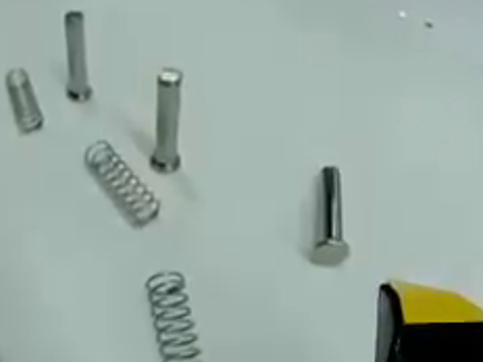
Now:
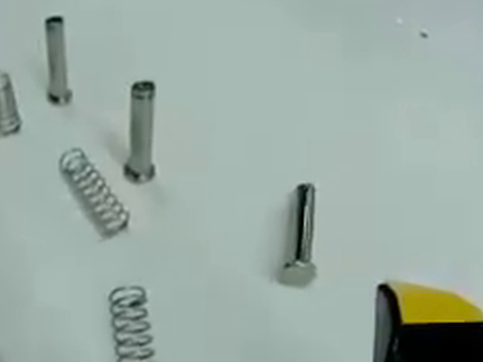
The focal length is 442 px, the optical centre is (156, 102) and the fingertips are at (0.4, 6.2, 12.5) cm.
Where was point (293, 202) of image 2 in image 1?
[319, 184]
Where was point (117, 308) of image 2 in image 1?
[155, 296]
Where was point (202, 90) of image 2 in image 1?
[220, 83]
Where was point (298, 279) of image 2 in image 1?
[330, 258]
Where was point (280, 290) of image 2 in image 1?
[311, 269]
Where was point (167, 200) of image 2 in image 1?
[194, 190]
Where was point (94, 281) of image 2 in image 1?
[125, 271]
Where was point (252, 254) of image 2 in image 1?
[284, 235]
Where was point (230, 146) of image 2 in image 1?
[251, 135]
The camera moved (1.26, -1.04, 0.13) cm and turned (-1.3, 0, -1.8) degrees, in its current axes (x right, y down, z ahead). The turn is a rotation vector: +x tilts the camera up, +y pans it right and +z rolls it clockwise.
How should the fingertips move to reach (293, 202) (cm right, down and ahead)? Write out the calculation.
Match in image 1: (319, 184)
Lens distortion: too large to triangulate
Depth ≈ 22.5 cm
Right of the camera ≈ 7.3 cm
Down from the camera ≈ 5.4 cm
From the fingertips = (right, down, depth) − fingertips = (7.3, 5.4, 22.5) − (0.4, 6.2, 12.5) = (6.9, -0.8, 10.0) cm
Between the fingers? no
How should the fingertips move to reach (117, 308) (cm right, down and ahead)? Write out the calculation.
Match in image 1: (155, 296)
Lens distortion: too large to triangulate
Depth ≈ 17.2 cm
Right of the camera ≈ -1.6 cm
Down from the camera ≈ 8.8 cm
From the fingertips = (right, down, depth) − fingertips = (-1.6, 8.8, 17.2) − (0.4, 6.2, 12.5) = (-2.0, 2.6, 4.7) cm
Between the fingers? no
